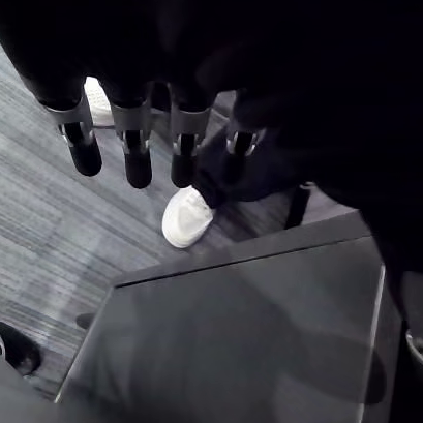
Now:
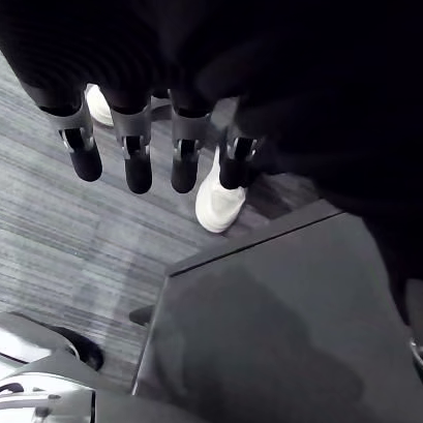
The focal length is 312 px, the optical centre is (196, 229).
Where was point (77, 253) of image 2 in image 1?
[30, 247]
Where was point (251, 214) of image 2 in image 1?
[217, 235]
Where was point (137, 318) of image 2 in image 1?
[81, 322]
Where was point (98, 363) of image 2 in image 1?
[35, 364]
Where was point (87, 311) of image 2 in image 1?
[31, 309]
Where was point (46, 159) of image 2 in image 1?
[13, 145]
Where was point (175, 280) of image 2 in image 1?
[121, 291]
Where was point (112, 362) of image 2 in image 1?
[50, 365]
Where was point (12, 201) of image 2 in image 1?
out of view
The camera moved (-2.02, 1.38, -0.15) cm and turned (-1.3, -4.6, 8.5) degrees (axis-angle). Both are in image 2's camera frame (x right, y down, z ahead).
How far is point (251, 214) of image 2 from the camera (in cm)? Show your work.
Match in image 1: (217, 235)
Lens distortion: small
Without the rotation = (217, 235) rotated by (1.3, 4.6, -8.5) degrees = (242, 223)
Shift in x = 242 − 251 = -9 px, too small to triangulate
Estimated depth ≈ 73.9 cm
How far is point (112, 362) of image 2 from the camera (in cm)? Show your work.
Match in image 1: (50, 365)
Lens distortion: small
Without the rotation = (50, 365) rotated by (1.3, 4.6, -8.5) degrees = (101, 370)
Shift in x = 101 − 112 = -11 px
Pixels from centre = 101 − 196 = -95 px
Depth = (focal length × move right − pixels from centre × move ahead) ÷ shift = (312 × (-2.02) − (-95) × (-0.15)) ÷ (-11) = (-630.24 − 14.25) ÷ (-11) = -644.49 ÷ (-11) = 58.6 cm
